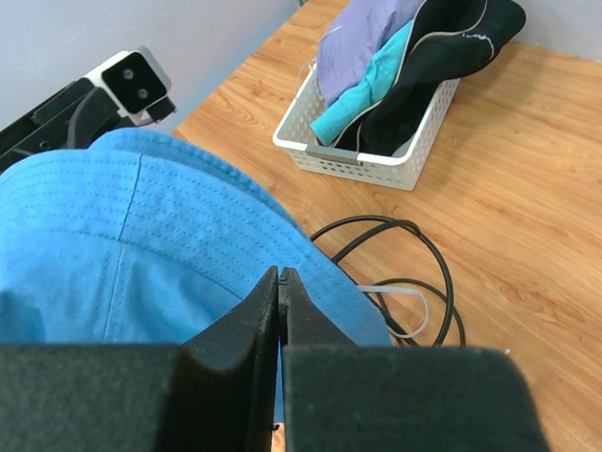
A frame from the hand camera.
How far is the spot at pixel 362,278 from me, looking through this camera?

Roughly 525 mm

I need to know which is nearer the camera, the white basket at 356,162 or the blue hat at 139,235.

The blue hat

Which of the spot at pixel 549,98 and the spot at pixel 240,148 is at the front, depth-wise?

The spot at pixel 549,98

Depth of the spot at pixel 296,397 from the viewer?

Roughly 32 mm

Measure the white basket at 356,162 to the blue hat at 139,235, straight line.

Roughly 405 mm

